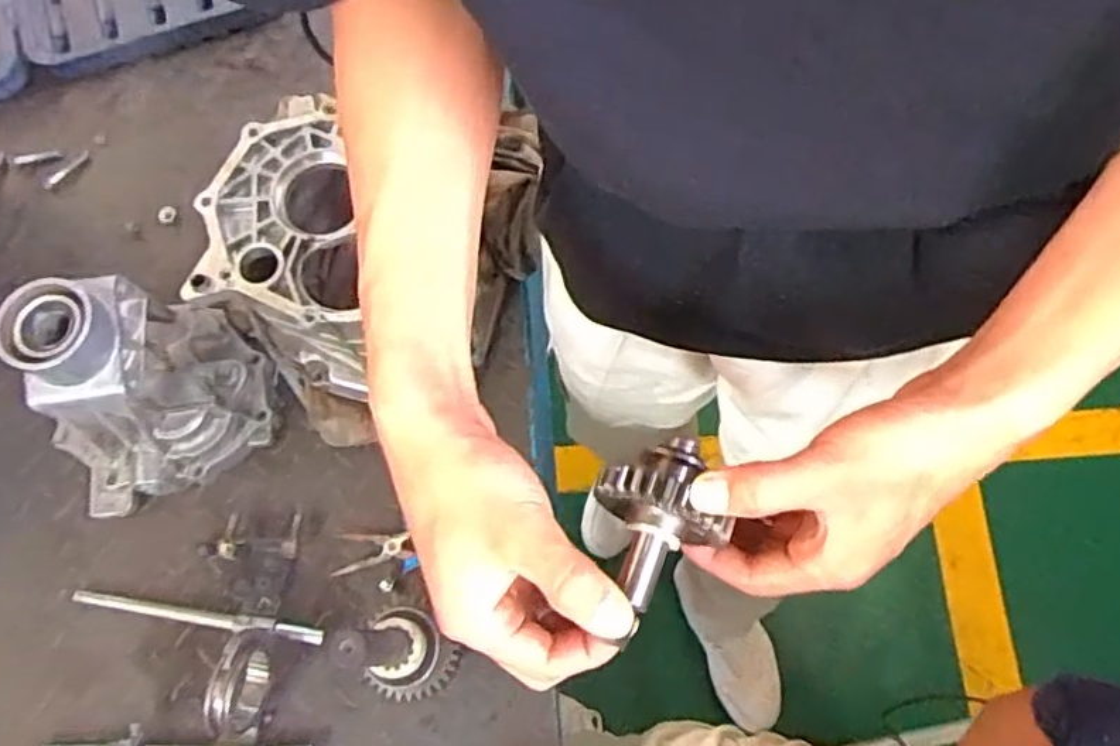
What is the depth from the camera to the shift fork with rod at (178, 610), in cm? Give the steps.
Edge pixels: (72, 601), (302, 519)
True size parallel to the image plane ≈ 20.6 cm
Apparent size = √((302 − 72)² + (601 − 519)²) = 244 px
Focal length ≈ 800 px
Distance = focal length × true size ÷ apparent size = 800 × 20.6 ÷ 244 = 67.5 cm
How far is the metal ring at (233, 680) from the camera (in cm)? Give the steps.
Edge pixels: (249, 630), (227, 740)
True size parallel to the image plane ≈ 8.7 cm
Apparent size = √((249 − 227)² + (740 − 630)²) = 112 px
Distance = focal length × true size ÷ apparent size = 800 × 8.7 ÷ 112 = 62.1 cm
